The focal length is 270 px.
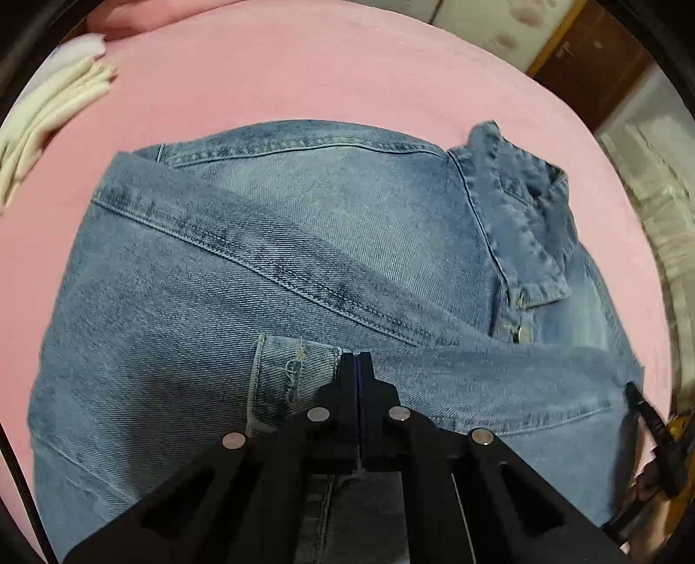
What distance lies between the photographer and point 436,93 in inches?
9.74

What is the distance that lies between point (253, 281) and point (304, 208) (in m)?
0.050

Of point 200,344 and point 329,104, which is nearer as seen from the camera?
point 200,344

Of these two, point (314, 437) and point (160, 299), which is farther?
point (160, 299)

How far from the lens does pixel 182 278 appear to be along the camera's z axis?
104 millimetres

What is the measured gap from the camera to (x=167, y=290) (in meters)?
0.101

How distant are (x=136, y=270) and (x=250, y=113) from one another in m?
0.153

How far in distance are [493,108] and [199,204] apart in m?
0.407

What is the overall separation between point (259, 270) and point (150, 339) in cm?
6.0

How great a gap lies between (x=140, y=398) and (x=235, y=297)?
0.066 metres

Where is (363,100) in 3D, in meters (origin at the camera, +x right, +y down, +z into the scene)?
(0.016, -0.182, 0.201)

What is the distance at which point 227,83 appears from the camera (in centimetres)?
18.7

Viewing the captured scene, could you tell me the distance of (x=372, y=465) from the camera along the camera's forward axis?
0.062 metres

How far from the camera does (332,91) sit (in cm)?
19.9

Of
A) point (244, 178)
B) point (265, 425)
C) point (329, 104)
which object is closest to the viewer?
point (265, 425)

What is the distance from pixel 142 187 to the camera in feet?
0.348

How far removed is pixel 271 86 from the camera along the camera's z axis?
19.1 cm

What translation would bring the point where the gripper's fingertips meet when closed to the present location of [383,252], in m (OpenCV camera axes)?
(0.020, -0.057, 0.009)

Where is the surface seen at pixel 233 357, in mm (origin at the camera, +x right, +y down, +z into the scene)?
(-46, 26, 101)

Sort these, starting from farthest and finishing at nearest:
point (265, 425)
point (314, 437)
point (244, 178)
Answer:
1. point (244, 178)
2. point (265, 425)
3. point (314, 437)

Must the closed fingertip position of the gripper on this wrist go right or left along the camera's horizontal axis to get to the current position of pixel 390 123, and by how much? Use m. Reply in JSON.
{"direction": "right", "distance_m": 0.038}

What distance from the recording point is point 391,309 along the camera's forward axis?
0.123 metres

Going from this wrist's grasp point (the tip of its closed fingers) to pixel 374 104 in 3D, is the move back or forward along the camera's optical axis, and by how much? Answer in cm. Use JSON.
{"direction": "forward", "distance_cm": 7.0}

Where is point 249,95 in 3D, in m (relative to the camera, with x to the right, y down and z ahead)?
(-0.087, -0.181, 0.180)

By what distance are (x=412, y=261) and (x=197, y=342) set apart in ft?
0.379

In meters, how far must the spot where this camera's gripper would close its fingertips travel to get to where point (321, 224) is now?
0.073

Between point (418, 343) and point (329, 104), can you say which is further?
point (329, 104)
